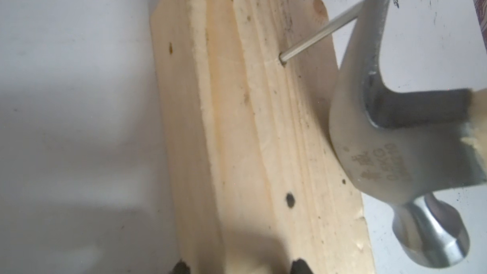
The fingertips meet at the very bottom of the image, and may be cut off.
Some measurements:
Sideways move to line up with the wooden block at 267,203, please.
1.1 cm to the right

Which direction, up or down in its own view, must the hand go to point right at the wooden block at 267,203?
Up

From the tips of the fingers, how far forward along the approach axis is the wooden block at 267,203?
About 1.1 cm

